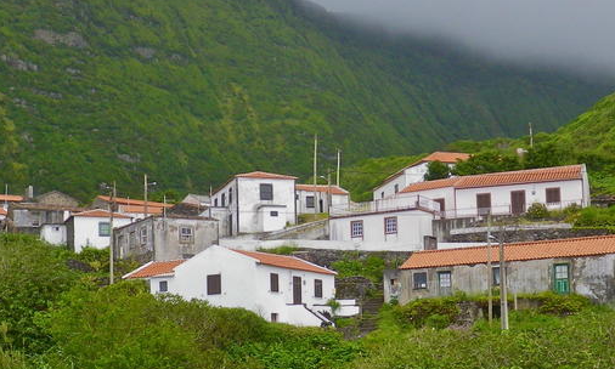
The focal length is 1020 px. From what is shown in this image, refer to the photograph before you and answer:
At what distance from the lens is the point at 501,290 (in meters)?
40.2

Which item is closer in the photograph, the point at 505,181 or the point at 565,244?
the point at 565,244

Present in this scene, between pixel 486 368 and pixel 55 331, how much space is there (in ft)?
56.5

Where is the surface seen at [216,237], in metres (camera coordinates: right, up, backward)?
(-5.47, -3.20, -62.50)

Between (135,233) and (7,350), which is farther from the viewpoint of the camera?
(135,233)

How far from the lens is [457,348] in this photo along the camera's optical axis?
28.0 metres

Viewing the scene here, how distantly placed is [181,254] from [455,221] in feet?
51.9

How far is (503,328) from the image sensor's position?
111 feet

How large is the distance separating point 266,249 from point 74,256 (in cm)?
1372

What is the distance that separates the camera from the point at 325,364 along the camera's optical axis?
120 ft

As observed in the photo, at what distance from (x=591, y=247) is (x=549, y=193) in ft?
49.4

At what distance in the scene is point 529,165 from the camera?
222 feet

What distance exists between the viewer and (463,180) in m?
60.6

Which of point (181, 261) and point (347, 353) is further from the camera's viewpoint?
point (181, 261)

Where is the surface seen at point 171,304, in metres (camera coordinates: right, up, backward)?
(-5.09, -4.51, -38.97)

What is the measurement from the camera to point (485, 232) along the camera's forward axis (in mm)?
53992

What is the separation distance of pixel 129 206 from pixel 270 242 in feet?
81.8

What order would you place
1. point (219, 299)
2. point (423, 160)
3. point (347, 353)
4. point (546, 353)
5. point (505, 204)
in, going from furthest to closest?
point (423, 160), point (505, 204), point (219, 299), point (347, 353), point (546, 353)

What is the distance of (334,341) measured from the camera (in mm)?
40400

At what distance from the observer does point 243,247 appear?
56.3 metres

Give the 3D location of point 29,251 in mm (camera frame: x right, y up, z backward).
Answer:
(-12135, -2944, -45581)

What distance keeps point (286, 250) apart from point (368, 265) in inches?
178

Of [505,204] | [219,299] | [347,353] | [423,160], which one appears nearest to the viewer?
[347,353]
